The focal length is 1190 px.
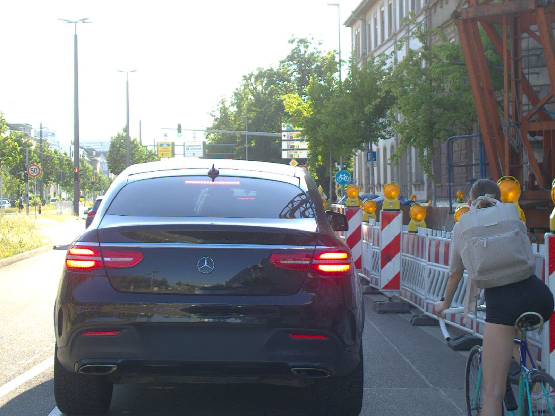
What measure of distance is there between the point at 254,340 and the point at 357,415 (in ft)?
3.85

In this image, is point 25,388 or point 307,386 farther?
point 25,388

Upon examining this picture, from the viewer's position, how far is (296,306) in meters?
6.95

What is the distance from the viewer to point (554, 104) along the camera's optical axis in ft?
52.3

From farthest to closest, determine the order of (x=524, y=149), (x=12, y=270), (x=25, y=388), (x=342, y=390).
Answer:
(x=12, y=270), (x=524, y=149), (x=25, y=388), (x=342, y=390)

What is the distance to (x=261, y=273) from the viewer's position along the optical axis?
6977 mm

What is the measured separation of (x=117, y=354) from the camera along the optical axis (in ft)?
22.9

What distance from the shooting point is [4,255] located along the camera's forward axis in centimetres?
2453

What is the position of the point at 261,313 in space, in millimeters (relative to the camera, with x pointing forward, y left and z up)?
(6978, 95, -617)

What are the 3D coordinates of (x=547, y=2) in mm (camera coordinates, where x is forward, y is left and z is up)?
(14593, -3307, 2500)

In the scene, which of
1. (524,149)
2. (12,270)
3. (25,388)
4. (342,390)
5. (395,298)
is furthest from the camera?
(12,270)

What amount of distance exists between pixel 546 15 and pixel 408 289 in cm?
386

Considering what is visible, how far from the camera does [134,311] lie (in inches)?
274

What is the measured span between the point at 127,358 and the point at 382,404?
2.43 m

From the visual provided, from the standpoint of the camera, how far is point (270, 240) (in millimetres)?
7037

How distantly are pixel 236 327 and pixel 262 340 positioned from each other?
0.24 metres

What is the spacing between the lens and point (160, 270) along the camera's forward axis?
7.03 m

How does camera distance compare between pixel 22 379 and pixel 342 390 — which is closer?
pixel 342 390

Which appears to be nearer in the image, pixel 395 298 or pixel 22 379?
pixel 22 379

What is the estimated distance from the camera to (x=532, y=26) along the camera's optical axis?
15907 millimetres

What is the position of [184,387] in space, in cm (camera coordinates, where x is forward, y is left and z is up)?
(736, 57, -110)

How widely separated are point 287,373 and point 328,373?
0.26 m

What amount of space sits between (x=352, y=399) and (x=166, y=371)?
4.54ft
